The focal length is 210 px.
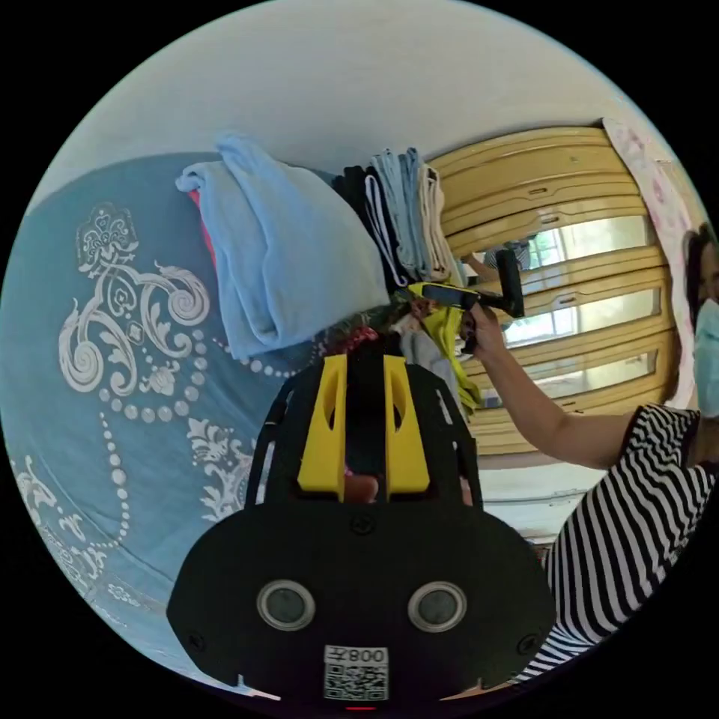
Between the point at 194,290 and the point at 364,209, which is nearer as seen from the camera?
the point at 194,290

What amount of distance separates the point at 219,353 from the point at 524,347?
4.638ft

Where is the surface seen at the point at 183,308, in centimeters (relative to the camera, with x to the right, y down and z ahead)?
(-28.5, -9.0, 25.1)

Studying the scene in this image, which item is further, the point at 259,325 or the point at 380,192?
the point at 380,192

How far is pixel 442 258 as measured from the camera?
1.723 feet

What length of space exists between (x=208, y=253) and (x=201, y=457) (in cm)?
34.0

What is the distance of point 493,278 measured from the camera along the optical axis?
95.6cm

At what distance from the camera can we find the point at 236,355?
9.62 inches

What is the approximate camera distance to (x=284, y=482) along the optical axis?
61 mm

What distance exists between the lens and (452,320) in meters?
0.67

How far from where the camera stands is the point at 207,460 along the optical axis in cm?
25.2

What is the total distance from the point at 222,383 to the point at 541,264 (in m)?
1.37

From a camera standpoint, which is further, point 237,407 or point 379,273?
point 379,273

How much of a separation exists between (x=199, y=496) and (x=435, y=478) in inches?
13.99

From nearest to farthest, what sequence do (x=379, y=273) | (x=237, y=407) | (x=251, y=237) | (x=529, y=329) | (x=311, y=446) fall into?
1. (x=311, y=446)
2. (x=251, y=237)
3. (x=237, y=407)
4. (x=379, y=273)
5. (x=529, y=329)

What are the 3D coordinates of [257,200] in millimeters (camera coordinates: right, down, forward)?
(-146, -227, 212)

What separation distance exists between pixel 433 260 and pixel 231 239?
1.609 ft

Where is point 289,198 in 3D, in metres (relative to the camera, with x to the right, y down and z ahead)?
(-0.112, -0.253, 0.245)

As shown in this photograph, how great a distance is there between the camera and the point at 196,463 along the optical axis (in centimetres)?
23.6

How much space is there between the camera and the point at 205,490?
0.767ft

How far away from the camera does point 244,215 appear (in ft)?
0.69

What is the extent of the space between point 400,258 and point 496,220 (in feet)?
2.25

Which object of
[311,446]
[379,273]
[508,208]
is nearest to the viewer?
[311,446]
